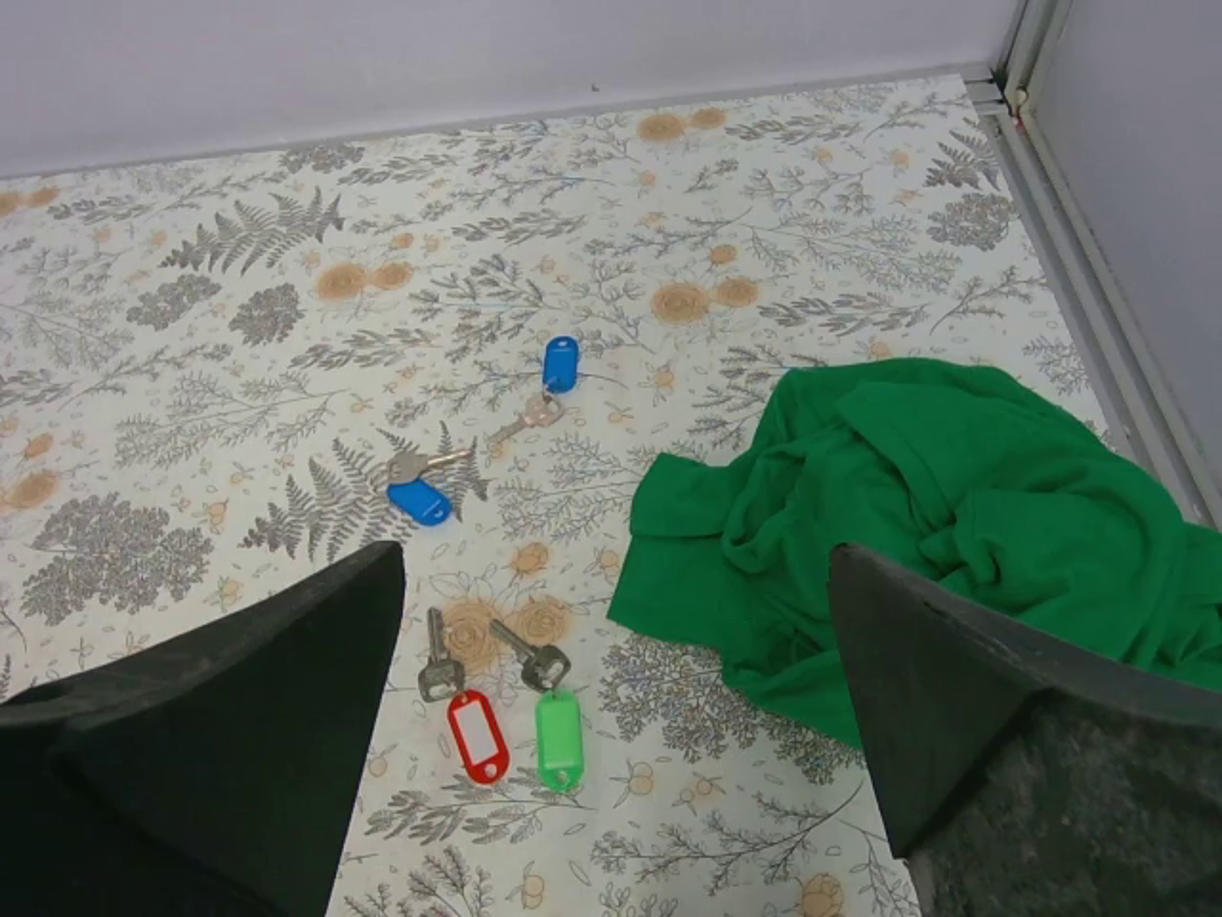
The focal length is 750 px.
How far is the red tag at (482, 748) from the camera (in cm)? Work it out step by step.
Physical size ≈ 4.7 cm
Opposite edges: (463, 691), (494, 780)
Size in pixels = √((494 - 463)² + (780 - 691)²) = 94 px
Depth = focal length × physical size / size in pixels = 750 × 4.7 / 94 = 37.5 cm
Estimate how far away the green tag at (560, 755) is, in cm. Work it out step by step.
Physical size ≈ 4.7 cm
Opposite edges: (557, 692), (562, 791)
Size in pixels = √((562 - 557)² + (791 - 692)²) = 99 px
Depth = focal length × physical size / size in pixels = 750 × 4.7 / 99 = 35.6 cm
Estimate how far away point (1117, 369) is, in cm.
45.3
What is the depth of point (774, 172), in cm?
57.6
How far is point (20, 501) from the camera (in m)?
0.493
